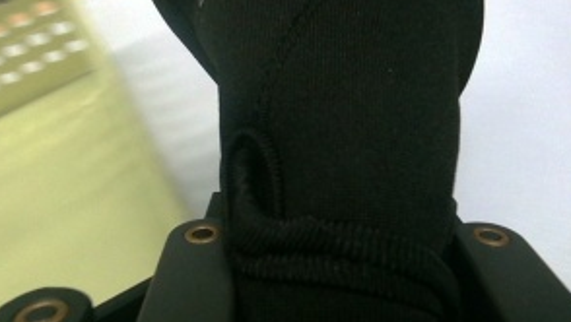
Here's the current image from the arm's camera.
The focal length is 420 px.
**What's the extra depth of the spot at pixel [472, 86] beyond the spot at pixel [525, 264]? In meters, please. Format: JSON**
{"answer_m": 0.189}

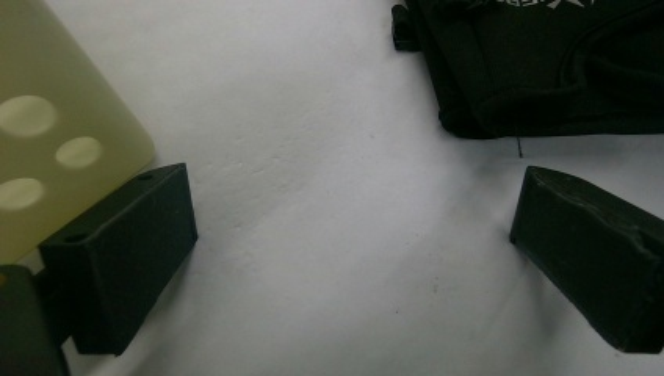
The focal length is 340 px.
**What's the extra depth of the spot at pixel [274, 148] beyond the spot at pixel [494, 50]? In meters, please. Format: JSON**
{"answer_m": 0.023}

